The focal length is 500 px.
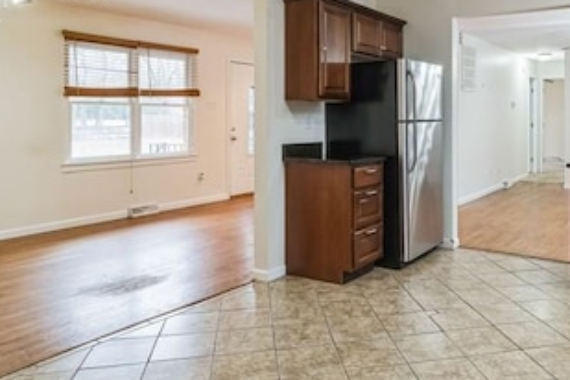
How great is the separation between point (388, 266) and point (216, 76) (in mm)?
4697

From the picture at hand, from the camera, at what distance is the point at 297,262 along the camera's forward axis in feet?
13.9

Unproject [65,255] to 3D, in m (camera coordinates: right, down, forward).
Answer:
(-1.98, 0.56, 5.33)

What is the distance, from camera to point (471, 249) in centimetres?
471

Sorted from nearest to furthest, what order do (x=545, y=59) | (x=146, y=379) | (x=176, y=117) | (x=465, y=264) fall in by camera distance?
(x=146, y=379), (x=465, y=264), (x=176, y=117), (x=545, y=59)

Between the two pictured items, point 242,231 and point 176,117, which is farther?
point 176,117

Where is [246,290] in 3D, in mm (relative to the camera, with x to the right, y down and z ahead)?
(-242, 718, 3999)

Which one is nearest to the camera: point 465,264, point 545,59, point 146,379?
point 146,379

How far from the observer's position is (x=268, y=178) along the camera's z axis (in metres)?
4.10

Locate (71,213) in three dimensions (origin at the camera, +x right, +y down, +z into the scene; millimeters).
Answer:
(-2420, 205, 6584)

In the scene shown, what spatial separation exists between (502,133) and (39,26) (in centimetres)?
697

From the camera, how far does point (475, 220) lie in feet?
19.5

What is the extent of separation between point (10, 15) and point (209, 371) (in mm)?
4825

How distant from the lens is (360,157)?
4242 mm

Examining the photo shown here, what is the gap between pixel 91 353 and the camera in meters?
3.16

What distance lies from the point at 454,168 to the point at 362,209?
4.20 feet

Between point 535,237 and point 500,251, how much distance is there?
0.75m

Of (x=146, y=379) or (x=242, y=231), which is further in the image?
(x=242, y=231)

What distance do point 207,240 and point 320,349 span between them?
2897 millimetres

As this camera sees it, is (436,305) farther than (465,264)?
No

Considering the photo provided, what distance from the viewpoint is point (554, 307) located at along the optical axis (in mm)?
3221

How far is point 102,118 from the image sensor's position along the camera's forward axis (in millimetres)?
6758

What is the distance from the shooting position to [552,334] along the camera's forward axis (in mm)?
2845
